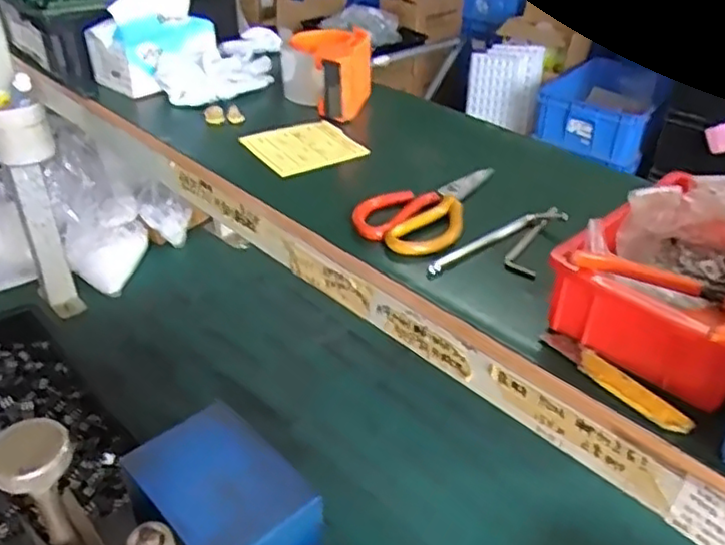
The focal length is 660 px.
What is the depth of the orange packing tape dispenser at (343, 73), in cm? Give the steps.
Edge pixels: (337, 29), (337, 122)
True span across the line of sight ≈ 11.2 cm
Span in the image = 122 − 29 = 93 px
Depth = focal length × true span ÷ span in the image = 660 × 11.2 ÷ 93 = 79.5 cm
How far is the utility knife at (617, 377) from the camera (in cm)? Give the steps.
Edge pixels: (543, 333), (689, 432)
True span across the line of sight ≈ 11.1 cm
Span in the image = √((689 − 543)² + (432 − 333)²) = 176 px
Depth = focal length × true span ÷ span in the image = 660 × 11.1 ÷ 176 = 41.6 cm
